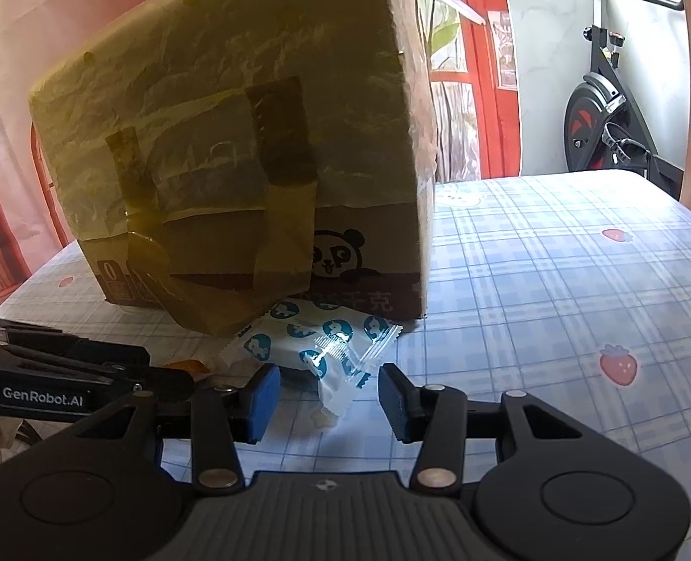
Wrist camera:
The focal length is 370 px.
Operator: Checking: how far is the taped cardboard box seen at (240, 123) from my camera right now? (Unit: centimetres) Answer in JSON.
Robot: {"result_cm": 17.4}
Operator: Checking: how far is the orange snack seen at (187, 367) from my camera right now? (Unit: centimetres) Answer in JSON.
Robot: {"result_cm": 21.3}
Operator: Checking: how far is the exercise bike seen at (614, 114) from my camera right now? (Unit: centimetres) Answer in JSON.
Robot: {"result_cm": 85.3}
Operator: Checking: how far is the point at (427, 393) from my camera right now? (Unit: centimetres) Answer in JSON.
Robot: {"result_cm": 9.5}
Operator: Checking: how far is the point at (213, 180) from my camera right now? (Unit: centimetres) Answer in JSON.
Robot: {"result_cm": 19.5}
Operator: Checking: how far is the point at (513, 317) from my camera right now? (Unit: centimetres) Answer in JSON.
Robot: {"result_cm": 21.2}
